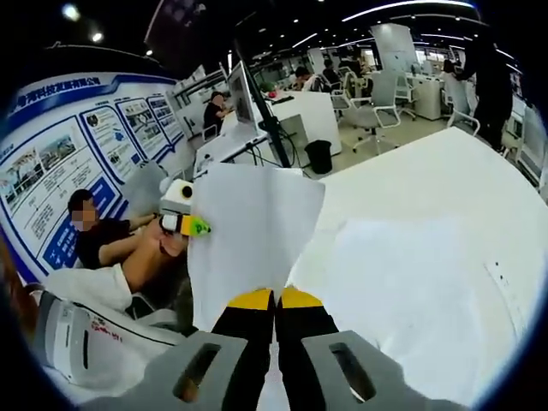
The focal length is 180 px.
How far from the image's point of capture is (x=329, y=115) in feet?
5.575

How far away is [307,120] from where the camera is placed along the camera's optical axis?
1.703m

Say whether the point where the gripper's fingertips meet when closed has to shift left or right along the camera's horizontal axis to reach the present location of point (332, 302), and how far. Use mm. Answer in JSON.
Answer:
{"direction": "right", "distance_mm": 83}

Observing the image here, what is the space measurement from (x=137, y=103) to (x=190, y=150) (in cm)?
186.5

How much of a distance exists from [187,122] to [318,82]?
2941 mm

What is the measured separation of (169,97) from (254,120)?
430.9 centimetres

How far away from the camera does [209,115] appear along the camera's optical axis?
9.475 ft

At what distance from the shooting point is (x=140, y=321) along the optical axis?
43.0 cm

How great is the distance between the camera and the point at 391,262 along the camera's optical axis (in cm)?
25.7

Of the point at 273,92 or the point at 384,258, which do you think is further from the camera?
the point at 273,92

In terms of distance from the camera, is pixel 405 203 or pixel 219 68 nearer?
pixel 405 203

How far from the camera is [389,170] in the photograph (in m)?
0.423

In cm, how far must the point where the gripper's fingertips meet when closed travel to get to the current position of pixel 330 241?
23.5

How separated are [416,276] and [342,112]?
110.07 inches

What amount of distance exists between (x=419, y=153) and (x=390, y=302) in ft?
1.581

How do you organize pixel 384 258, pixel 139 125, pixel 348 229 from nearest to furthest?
pixel 384 258, pixel 348 229, pixel 139 125

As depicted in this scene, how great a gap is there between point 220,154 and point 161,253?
359 millimetres

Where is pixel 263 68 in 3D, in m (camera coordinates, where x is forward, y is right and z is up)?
(3.892, -0.305, 3.868)

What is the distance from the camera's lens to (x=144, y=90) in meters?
2.111

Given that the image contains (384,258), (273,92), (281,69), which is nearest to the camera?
(384,258)

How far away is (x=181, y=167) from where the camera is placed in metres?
3.009

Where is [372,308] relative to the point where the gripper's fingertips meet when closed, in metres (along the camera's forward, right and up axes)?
(0.088, 0.141, -0.101)

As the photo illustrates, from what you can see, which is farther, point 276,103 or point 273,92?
point 273,92

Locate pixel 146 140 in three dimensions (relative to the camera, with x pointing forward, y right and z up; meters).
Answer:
(2.050, -1.890, 0.991)

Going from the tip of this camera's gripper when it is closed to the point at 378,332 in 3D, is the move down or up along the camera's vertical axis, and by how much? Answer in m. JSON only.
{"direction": "down", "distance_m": 0.129}

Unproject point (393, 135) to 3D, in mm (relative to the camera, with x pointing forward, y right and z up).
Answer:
(1946, 1643, 993)

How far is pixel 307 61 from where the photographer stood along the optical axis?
387.4 centimetres
